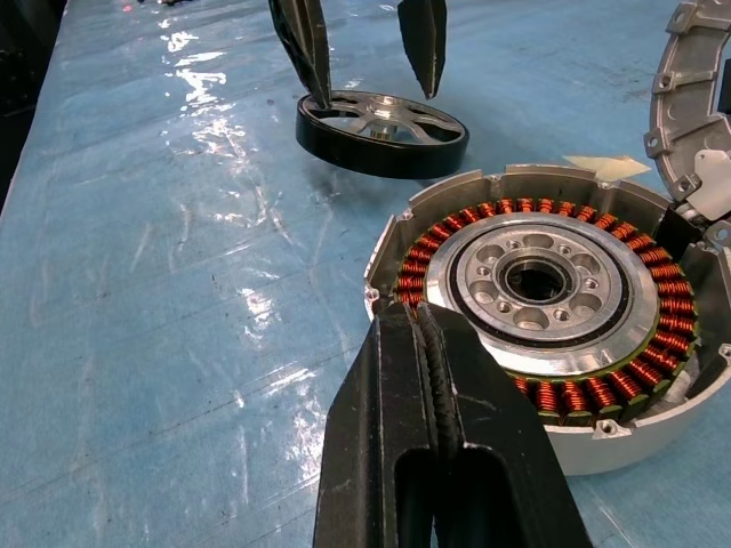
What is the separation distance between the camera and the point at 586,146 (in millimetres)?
230

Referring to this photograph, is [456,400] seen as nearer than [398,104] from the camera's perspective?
Yes

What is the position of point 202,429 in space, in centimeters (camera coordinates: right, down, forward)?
(-4.7, 4.7, 13.6)

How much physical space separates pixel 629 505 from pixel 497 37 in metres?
0.356

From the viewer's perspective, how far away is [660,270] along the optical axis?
12.6 cm

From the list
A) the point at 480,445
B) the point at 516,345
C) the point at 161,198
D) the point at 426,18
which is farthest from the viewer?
the point at 161,198

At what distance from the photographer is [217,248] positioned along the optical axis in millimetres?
199

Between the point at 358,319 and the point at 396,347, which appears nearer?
the point at 396,347

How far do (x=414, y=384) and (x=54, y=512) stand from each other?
0.117m

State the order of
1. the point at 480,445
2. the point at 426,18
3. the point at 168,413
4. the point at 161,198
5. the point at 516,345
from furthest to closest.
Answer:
the point at 161,198
the point at 426,18
the point at 168,413
the point at 516,345
the point at 480,445

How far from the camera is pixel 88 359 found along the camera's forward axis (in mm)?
161

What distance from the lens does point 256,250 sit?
0.195 metres

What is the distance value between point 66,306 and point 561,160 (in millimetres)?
233

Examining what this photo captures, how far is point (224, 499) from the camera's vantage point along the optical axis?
4.73 inches

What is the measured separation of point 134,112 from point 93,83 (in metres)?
0.097

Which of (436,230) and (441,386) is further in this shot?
(436,230)

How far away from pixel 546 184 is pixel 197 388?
0.136 meters

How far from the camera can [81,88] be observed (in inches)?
14.96

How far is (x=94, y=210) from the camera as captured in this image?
0.768 feet

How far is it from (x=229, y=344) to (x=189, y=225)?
0.267 ft

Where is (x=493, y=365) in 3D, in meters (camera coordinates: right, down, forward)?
(0.022, 0.015, 0.072)

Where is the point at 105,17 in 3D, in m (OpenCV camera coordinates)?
(-0.314, -0.320, 0.559)

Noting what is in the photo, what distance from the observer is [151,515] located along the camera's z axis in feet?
0.390
